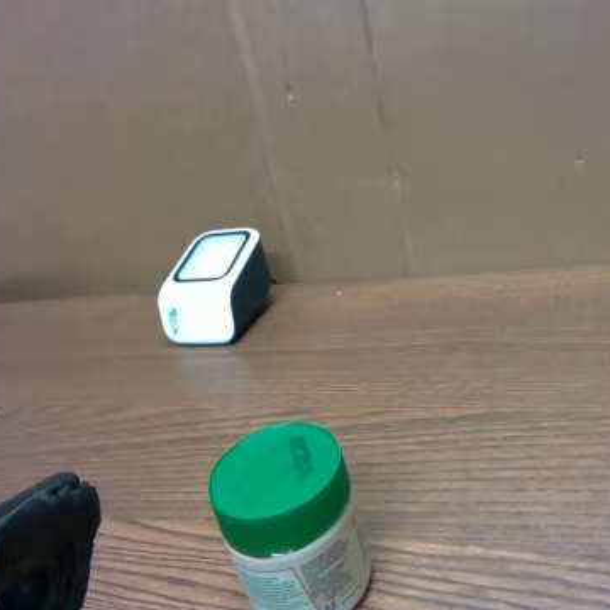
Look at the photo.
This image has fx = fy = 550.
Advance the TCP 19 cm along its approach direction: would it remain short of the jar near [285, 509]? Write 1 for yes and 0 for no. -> 0
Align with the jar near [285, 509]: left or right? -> left
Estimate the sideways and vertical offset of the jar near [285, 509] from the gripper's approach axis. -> left: 4.2 cm and down: 11.0 cm
